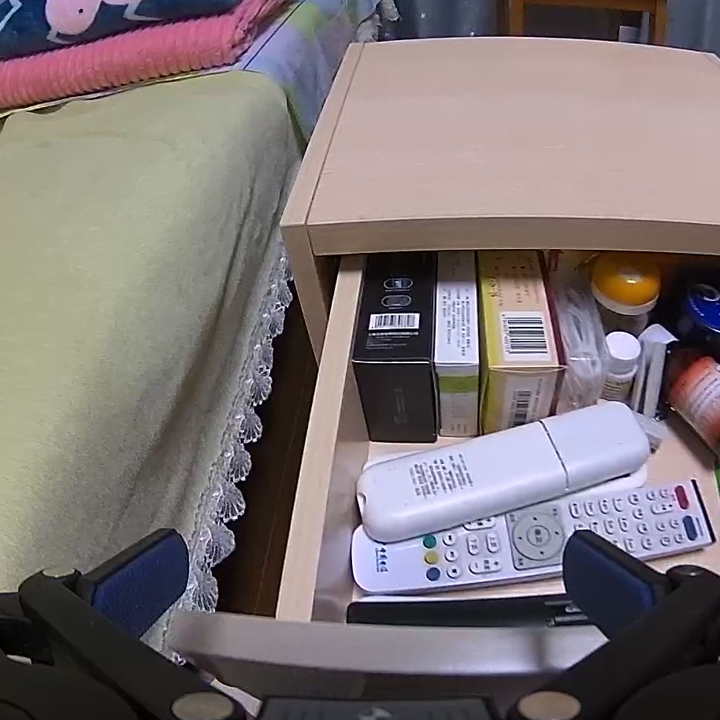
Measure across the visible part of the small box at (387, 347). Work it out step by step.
Real size ~ 4.4 cm
Edges: (352, 348), (432, 347)
Size in pixels = sqrt((432 - 352)**2 + (348 - 347)**2) = 80 px
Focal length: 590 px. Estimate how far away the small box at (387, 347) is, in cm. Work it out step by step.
Distance = focal length * real size / size in pixels = 590 * 4.4 / 80 = 32.5 cm
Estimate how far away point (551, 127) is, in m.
0.373
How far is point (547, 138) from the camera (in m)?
0.365
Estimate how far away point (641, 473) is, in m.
0.328
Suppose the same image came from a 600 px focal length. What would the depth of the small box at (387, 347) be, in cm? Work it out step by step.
Distance = focal length * real size / size in pixels = 600 * 4.4 / 80 = 33.0 cm
